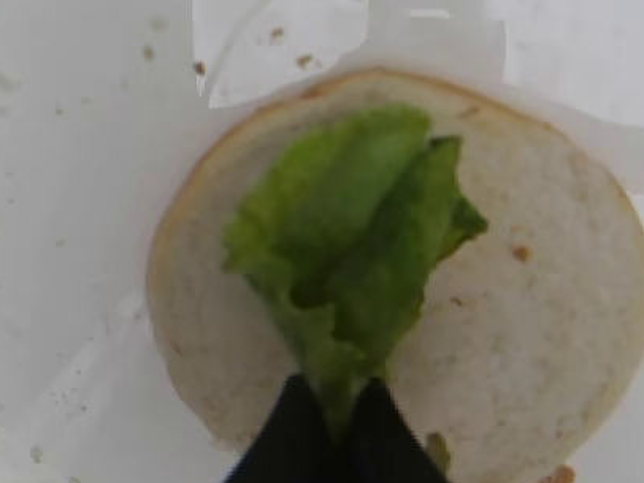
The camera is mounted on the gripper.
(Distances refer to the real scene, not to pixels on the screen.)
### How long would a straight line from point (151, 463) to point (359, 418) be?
My estimate is 9.9 cm.

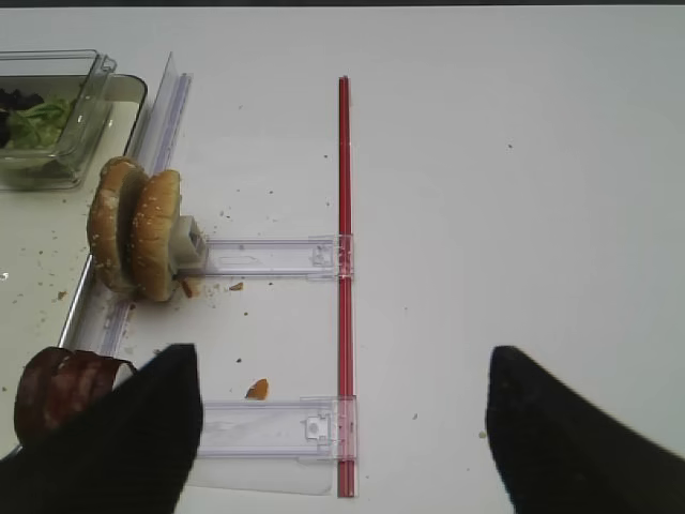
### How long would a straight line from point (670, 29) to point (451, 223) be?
My estimate is 40.0 cm.

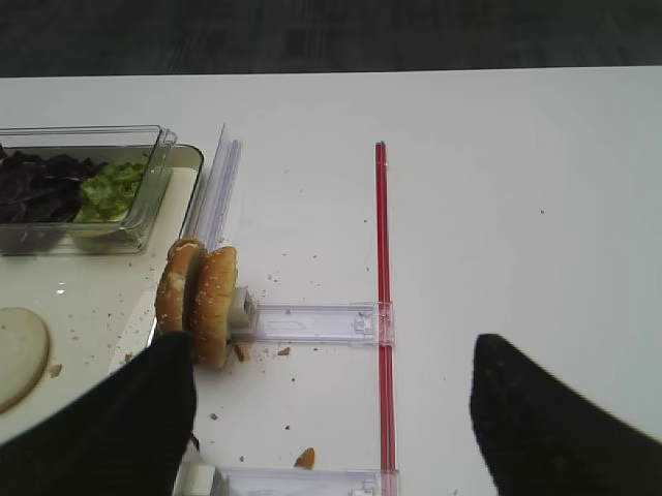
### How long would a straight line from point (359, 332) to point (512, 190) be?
My estimate is 22.2 cm.

